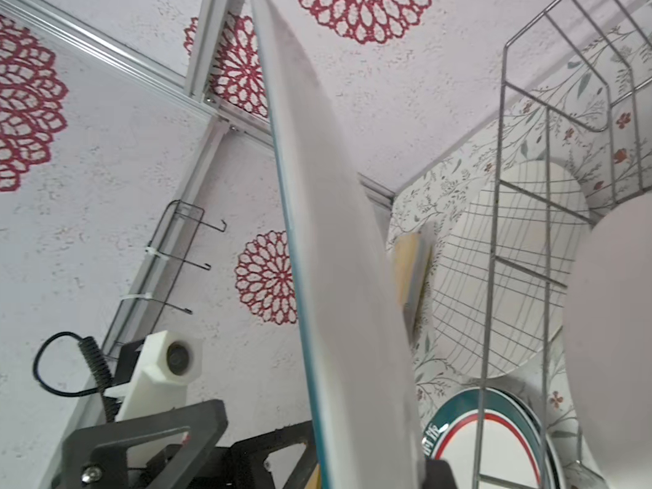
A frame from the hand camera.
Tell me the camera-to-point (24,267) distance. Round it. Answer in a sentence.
The range from the camera to point (24,267) is 68 centimeters.
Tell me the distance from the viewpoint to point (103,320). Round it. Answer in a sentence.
From the viewpoint of this photo, point (103,320) is 69 centimeters away.
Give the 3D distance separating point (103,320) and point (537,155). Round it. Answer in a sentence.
As the crow flies, point (103,320) to point (537,155) is 66 centimeters.
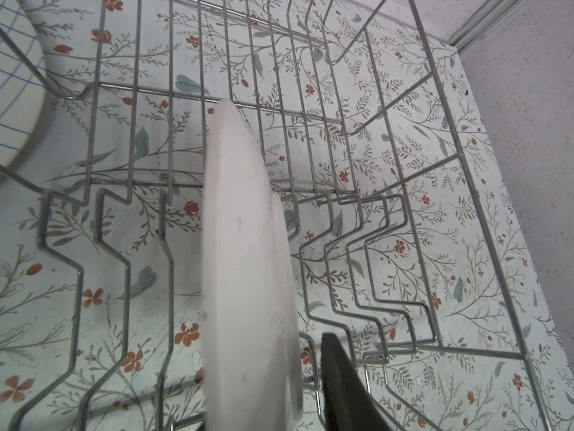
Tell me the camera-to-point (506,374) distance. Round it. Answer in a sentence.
The range from the camera to point (506,374) is 31 centimeters.
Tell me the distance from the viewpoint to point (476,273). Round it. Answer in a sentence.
From the viewpoint of this photo, point (476,273) is 34 centimeters away.
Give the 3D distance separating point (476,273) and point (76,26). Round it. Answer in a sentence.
As the crow flies, point (476,273) to point (76,26) is 53 centimeters.
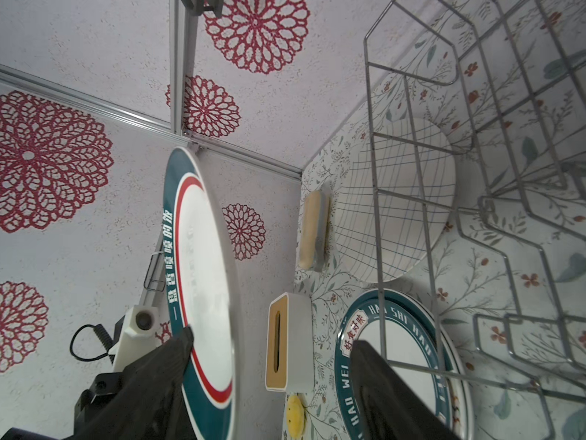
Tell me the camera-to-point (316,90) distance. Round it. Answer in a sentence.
The range from the camera to point (316,90) is 60 centimeters.
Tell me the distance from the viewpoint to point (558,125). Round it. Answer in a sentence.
From the viewpoint of this photo, point (558,125) is 25 centimeters away.
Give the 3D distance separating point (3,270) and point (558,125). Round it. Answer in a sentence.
As the crow flies, point (3,270) to point (558,125) is 93 centimeters.
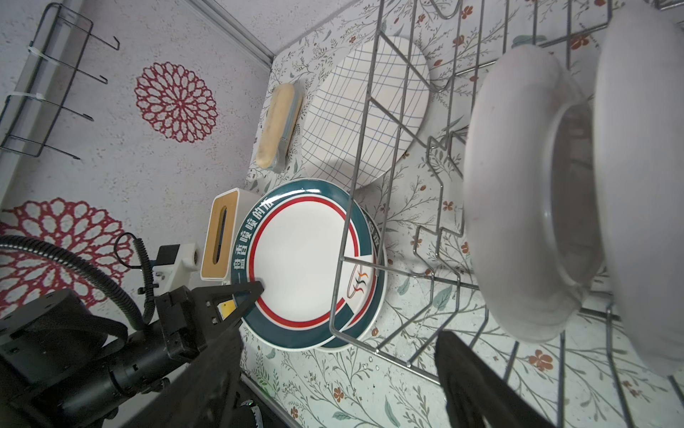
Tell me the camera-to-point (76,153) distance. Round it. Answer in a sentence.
The range from the camera to point (76,153) is 45 centimeters.
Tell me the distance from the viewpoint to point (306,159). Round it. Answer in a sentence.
From the viewpoint of this photo, point (306,159) is 46 centimeters away.
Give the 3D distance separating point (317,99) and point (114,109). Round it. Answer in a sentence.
As the crow flies, point (317,99) to point (114,109) is 41 centimeters.
